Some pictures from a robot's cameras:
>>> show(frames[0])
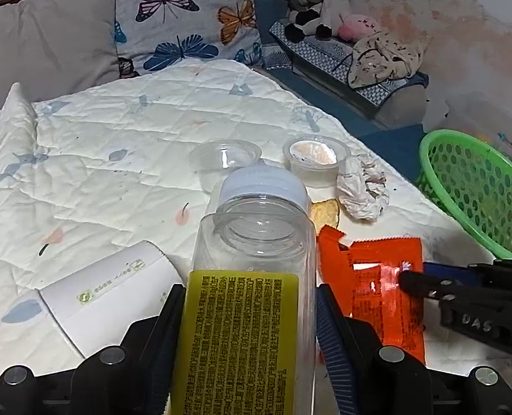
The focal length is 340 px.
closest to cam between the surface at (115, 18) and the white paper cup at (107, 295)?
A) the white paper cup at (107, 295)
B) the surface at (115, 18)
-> A) the white paper cup at (107, 295)
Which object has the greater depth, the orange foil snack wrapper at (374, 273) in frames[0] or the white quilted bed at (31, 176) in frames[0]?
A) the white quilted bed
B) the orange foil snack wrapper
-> A) the white quilted bed
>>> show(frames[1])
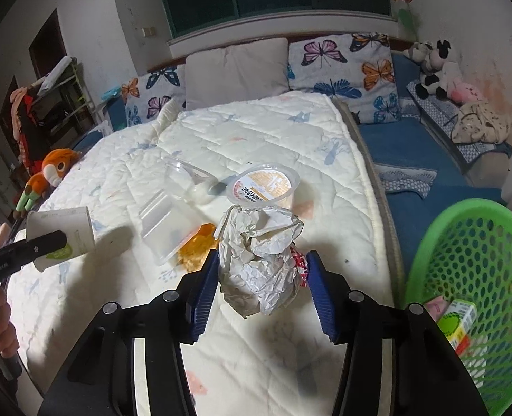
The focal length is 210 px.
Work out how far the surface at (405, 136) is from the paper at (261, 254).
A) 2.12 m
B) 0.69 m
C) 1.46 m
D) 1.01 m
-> D) 1.01 m
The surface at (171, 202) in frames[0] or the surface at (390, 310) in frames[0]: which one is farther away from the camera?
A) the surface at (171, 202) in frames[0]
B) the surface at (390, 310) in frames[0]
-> A) the surface at (171, 202) in frames[0]
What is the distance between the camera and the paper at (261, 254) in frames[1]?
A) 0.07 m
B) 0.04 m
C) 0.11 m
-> C) 0.11 m
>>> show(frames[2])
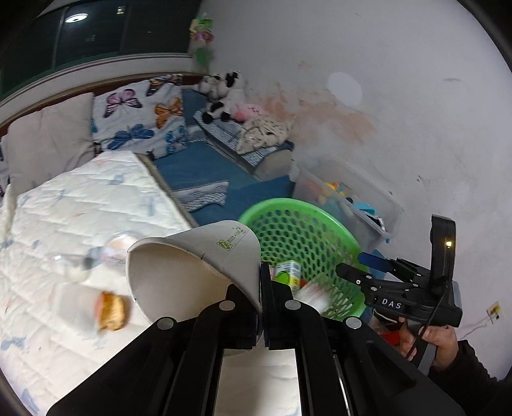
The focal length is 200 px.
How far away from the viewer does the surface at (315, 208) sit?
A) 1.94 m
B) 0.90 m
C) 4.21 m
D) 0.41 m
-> D) 0.41 m
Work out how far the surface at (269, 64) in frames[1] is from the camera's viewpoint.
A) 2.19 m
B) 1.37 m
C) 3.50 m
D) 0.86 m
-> D) 0.86 m
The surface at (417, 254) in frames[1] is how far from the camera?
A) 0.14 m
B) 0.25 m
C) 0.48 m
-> A) 0.14 m
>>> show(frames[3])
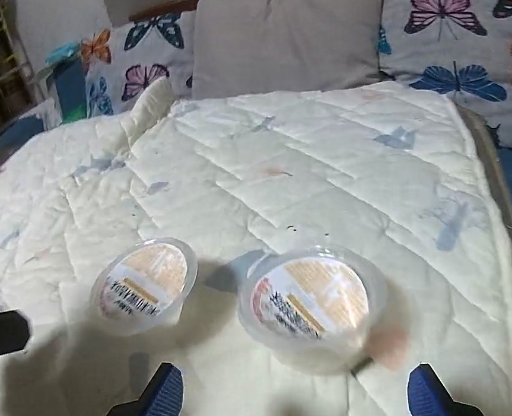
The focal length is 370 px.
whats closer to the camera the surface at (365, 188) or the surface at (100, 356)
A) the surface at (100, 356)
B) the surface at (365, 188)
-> A) the surface at (100, 356)
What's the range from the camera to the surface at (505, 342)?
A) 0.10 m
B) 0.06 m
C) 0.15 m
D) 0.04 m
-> C) 0.15 m
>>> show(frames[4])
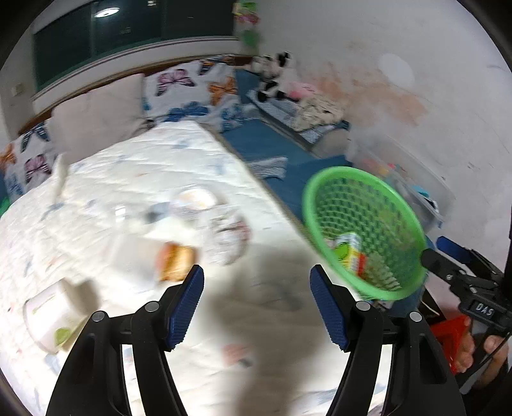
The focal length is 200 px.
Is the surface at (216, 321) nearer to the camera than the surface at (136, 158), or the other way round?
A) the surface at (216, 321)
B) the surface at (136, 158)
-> A) the surface at (216, 321)
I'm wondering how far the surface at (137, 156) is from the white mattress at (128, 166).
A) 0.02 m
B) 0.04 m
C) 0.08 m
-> B) 0.04 m
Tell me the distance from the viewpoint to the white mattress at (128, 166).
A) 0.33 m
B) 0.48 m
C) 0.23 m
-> A) 0.33 m
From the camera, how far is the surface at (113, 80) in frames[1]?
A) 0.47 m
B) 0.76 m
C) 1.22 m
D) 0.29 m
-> C) 1.22 m
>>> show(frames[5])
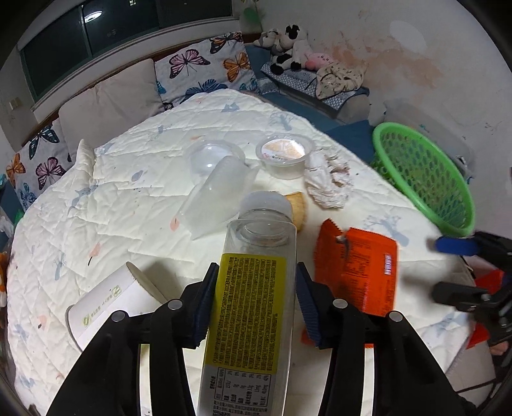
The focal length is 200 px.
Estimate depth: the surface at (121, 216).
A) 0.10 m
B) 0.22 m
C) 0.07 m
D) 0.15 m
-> B) 0.22 m
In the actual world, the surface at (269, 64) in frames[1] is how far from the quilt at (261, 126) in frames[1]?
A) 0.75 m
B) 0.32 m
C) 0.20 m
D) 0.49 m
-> A) 0.75 m
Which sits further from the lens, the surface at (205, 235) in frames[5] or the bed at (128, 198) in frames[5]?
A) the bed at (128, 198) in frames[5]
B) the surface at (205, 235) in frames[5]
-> A) the bed at (128, 198) in frames[5]
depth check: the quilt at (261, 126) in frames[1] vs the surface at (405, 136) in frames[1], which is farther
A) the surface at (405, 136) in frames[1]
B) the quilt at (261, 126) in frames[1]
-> A) the surface at (405, 136) in frames[1]
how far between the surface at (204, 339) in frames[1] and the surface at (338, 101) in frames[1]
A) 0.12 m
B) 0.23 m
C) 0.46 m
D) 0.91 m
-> C) 0.46 m
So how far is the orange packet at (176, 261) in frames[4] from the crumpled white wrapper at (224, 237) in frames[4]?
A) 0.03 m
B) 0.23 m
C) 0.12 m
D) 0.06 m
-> D) 0.06 m
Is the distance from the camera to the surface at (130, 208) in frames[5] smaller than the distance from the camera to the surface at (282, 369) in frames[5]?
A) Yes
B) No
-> B) No
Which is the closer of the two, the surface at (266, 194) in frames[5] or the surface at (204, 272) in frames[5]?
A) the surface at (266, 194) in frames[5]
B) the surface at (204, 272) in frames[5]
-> A) the surface at (266, 194) in frames[5]
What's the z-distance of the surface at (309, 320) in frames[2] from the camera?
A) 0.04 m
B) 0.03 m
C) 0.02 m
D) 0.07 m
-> D) 0.07 m
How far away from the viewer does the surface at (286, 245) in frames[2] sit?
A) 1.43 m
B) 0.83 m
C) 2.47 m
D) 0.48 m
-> D) 0.48 m
